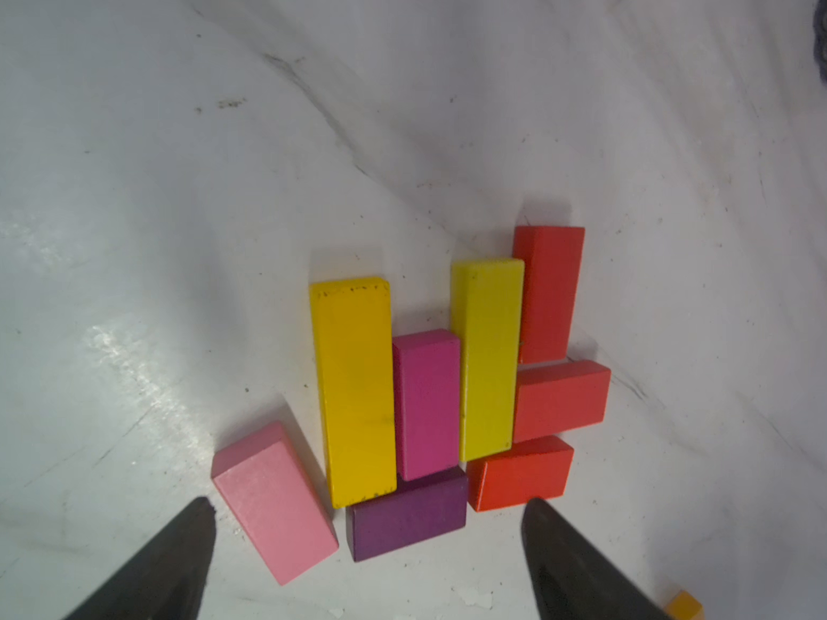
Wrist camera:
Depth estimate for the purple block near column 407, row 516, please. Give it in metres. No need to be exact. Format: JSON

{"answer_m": 0.17}

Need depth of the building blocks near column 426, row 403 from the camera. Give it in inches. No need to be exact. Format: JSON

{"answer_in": 6}

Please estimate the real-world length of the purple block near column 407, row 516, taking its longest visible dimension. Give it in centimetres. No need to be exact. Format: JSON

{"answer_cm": 6}

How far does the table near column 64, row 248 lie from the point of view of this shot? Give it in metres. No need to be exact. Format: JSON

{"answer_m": 0.11}

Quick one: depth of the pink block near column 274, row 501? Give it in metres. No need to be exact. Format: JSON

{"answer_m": 0.14}

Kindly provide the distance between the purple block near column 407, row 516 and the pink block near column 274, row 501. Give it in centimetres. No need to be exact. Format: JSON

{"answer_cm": 6}

